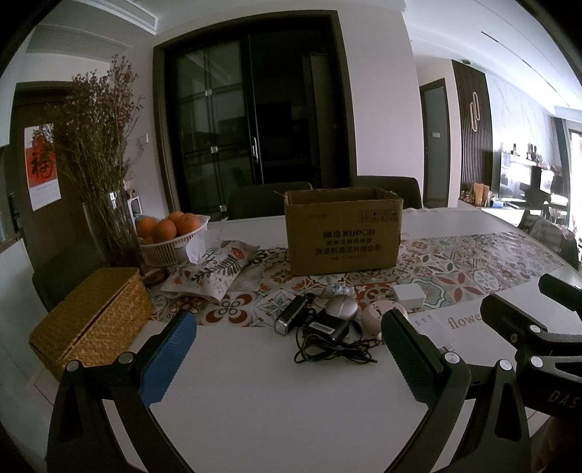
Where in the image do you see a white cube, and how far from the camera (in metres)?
[409, 295], 0.330 metres

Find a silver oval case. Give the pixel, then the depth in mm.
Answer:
(341, 306), 324 mm

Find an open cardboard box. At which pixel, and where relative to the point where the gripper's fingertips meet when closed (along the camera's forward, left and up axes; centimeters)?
[343, 233], offset (27.8, -10.3, 6.2)

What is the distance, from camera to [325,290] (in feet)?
1.26

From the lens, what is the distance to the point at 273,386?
0.24 m

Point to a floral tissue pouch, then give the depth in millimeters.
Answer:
[212,270], 403 millimeters

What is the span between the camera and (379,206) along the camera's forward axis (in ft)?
1.26

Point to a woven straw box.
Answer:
(91, 316)

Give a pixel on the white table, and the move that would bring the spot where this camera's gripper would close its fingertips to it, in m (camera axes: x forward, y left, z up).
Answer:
(273, 400), offset (0.088, 0.018, -0.146)

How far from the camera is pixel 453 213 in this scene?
74.1 cm

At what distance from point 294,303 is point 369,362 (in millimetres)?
150

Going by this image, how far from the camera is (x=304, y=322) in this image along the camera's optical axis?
13.29 inches

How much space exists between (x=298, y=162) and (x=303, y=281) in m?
1.46

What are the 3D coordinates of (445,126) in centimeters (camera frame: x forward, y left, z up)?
(228.0, -226.6, 173.9)

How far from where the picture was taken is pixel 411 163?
1496 millimetres

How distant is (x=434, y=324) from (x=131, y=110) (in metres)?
0.77

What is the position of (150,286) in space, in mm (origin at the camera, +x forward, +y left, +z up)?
(427, 310, -87)

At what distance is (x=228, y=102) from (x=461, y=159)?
2760 millimetres

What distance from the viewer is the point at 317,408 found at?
20.5 cm

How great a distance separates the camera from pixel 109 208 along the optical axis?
0.37m

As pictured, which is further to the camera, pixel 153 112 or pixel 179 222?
pixel 153 112

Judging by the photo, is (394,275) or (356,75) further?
(356,75)
